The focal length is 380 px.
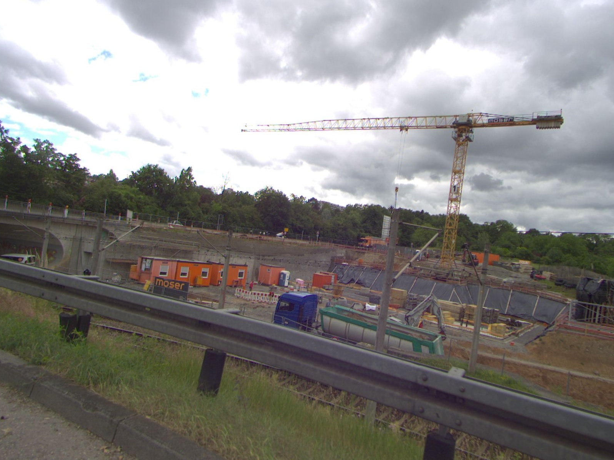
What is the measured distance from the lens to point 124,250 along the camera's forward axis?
4435 cm

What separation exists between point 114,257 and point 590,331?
1934 inches

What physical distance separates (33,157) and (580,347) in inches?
2703

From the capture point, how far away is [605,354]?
3202 cm

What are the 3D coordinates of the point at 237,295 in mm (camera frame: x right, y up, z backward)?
(-7431, -6817, -40942)

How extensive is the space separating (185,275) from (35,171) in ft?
83.1

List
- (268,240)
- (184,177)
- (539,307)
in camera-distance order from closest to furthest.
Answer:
(539,307)
(268,240)
(184,177)

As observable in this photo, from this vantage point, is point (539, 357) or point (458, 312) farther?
point (458, 312)

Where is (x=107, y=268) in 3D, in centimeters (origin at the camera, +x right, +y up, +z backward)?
(-2224, -413, -4306)

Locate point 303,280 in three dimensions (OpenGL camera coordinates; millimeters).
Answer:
(-494, -7940, -61190)

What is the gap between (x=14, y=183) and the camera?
52.2 m

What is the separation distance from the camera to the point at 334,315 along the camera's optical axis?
25.0 meters

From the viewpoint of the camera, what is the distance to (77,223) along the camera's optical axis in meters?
43.1

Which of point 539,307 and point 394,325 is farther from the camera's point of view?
point 539,307

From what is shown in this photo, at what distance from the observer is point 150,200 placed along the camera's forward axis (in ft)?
230

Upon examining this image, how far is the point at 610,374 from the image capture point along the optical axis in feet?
101

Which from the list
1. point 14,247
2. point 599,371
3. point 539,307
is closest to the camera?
point 599,371

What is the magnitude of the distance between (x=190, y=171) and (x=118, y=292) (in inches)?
1900

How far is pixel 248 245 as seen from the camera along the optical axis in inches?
2517

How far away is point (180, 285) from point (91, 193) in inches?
1394

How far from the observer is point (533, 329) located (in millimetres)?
47822

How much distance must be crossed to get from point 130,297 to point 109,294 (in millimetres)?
1751

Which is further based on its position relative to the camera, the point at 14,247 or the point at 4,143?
the point at 4,143
